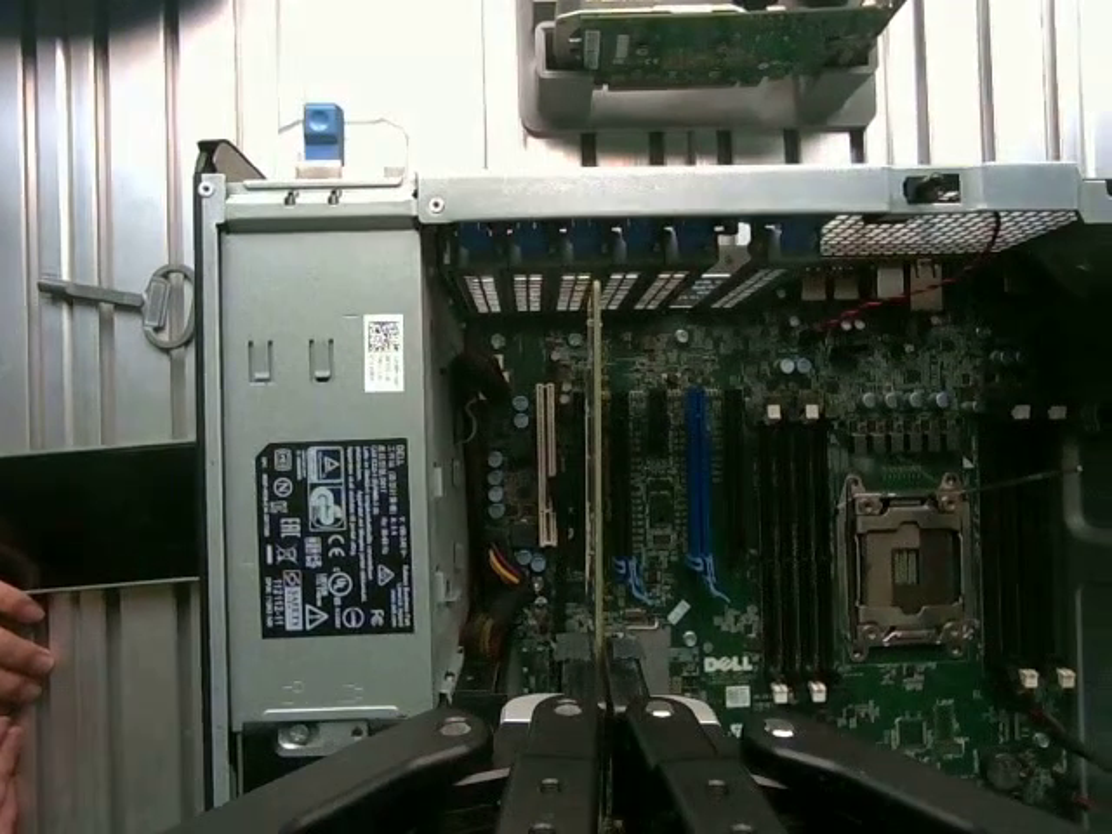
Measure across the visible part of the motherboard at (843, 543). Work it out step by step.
Actual size ~ 31.3 cm
Endpoints: (488, 552), (1053, 539)
Apparent size = sqrt((1053 - 488)**2 + (552 - 539)**2) = 565 px
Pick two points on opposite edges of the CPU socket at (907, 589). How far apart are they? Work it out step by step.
Actual size ~ 8.3 cm
Endpoints: (903, 495), (911, 646)
Apparent size = sqrt((911 - 903)**2 + (646 - 495)**2) = 151 px
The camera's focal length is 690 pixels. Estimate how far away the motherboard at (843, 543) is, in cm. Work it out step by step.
Distance = focal length * actual size / apparent size = 690 * 31.3 / 565 = 38.2 cm
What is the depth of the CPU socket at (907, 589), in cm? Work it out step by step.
Distance = focal length * actual size / apparent size = 690 * 8.3 / 151 = 37.9 cm
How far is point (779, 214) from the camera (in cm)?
22.8
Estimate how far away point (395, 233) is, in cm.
22.7
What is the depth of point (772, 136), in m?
0.400
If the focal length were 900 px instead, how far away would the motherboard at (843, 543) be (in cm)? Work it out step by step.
Distance = focal length * actual size / apparent size = 900 * 31.3 / 565 = 49.9 cm
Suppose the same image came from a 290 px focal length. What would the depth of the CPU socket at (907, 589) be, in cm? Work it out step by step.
Distance = focal length * actual size / apparent size = 290 * 8.3 / 151 = 15.9 cm
